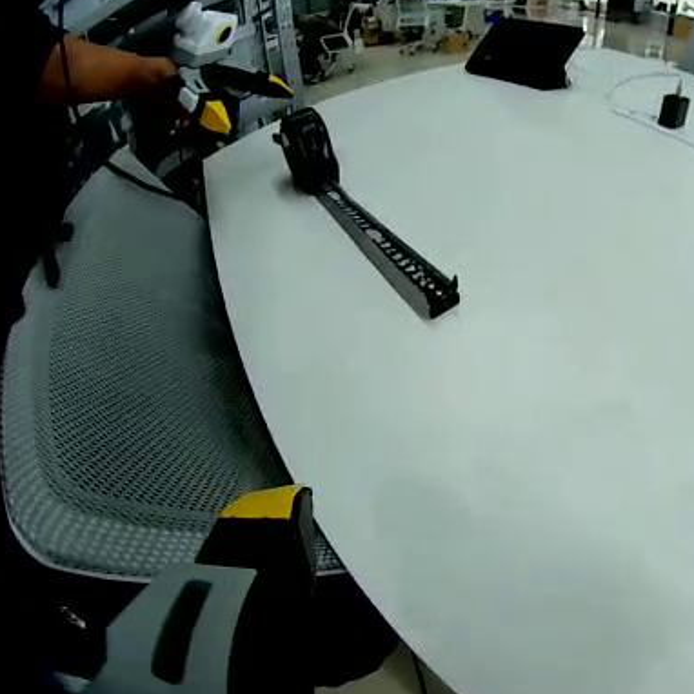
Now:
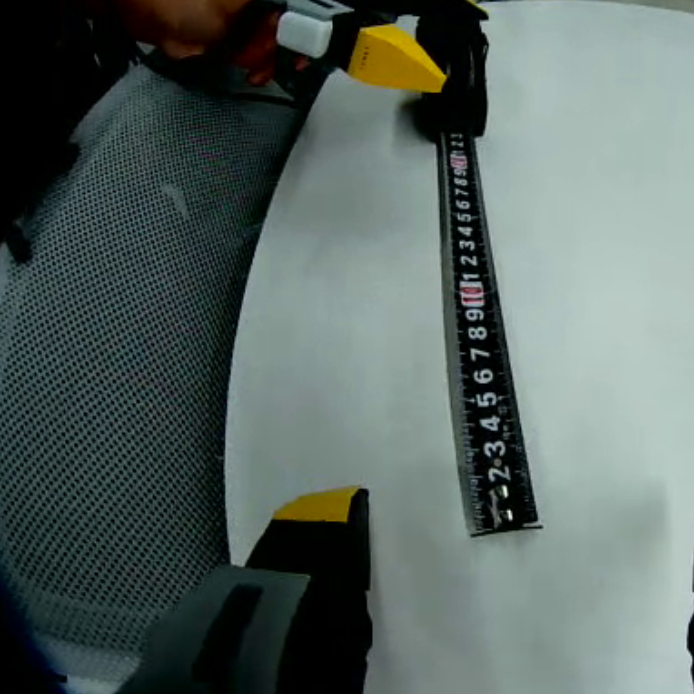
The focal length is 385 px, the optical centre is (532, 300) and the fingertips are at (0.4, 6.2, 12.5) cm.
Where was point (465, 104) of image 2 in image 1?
[323, 166]
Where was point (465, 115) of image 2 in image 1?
[323, 173]
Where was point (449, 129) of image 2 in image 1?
[319, 183]
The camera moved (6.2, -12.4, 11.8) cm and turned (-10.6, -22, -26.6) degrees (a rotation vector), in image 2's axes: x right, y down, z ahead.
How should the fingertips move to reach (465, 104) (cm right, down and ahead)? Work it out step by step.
Match in image 1: (323, 166)
Lens distortion: too large to triangulate
Estimated depth ≈ 22.8 cm
Right of the camera ≈ -4.4 cm
Down from the camera ≈ -12.9 cm
From the fingertips = (right, down, depth) - fingertips = (-4.4, -12.9, 22.8) - (0.4, 6.2, 12.5) = (-4.8, -19.1, 10.3) cm
Between the fingers? no
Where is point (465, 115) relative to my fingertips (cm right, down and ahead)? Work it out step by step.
Match in image 1: (323, 173)
Lens distortion: too large to triangulate
Estimated depth ≈ 23.2 cm
Right of the camera ≈ -4.4 cm
Down from the camera ≈ -12.3 cm
From the fingertips = (right, down, depth) - fingertips = (-4.4, -12.3, 23.2) - (0.4, 6.2, 12.5) = (-4.8, -18.5, 10.7) cm
Between the fingers? no
